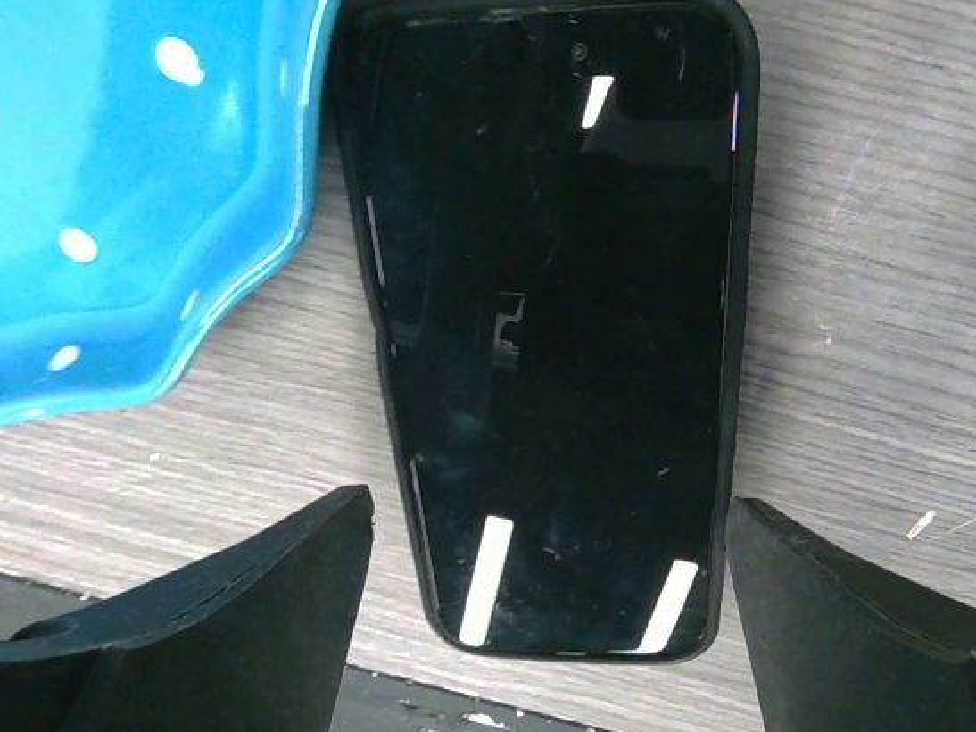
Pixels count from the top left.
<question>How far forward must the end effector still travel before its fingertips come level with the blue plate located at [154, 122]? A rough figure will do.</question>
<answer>5 centimeters</answer>
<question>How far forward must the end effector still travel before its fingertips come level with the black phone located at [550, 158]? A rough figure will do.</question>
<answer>3 centimeters</answer>
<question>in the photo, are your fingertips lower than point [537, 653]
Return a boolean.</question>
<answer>false</answer>
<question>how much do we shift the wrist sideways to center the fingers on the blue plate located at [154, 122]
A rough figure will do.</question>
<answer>left by 7 centimeters</answer>
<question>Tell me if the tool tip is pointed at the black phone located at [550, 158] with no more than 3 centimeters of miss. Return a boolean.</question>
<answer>false</answer>
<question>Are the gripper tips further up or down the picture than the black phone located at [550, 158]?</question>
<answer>down</answer>
